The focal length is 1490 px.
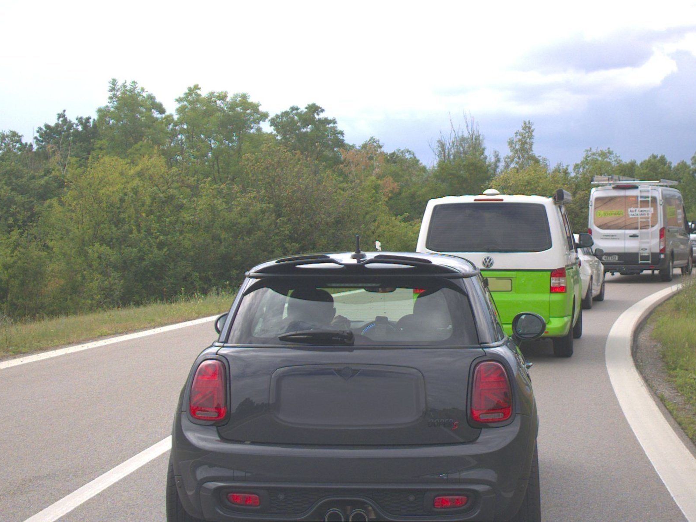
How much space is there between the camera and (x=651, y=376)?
51.2 feet

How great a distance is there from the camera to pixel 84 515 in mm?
8150

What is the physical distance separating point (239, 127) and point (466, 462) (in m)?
51.5

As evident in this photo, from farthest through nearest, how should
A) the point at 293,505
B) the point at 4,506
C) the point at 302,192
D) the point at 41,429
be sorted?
1. the point at 302,192
2. the point at 41,429
3. the point at 4,506
4. the point at 293,505

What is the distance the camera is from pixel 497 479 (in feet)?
20.9

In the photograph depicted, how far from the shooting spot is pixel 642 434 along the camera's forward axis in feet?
36.9

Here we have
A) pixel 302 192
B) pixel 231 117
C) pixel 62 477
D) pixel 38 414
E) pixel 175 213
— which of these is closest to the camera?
pixel 62 477

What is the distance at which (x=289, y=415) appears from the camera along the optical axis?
623 cm

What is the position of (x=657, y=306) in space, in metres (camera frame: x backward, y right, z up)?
(-27.91, 5.81, -0.84)

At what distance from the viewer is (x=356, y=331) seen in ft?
27.9

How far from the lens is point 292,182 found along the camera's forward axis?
47956 millimetres

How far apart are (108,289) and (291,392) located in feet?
112

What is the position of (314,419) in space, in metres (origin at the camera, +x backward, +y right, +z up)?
(-6.51, -0.15, -0.69)

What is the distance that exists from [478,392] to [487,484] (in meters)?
0.42

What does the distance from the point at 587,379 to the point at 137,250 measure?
26886mm

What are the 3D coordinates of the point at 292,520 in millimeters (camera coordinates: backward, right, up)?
(-6442, -238, -1113)

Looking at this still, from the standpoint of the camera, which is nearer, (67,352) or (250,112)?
(67,352)

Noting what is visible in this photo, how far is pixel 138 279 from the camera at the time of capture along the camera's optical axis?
39.8 m

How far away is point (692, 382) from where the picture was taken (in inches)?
587

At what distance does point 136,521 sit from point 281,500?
68.5 inches

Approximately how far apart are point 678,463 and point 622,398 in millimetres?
3617

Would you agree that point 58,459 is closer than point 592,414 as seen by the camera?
Yes

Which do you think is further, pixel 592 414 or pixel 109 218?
pixel 109 218
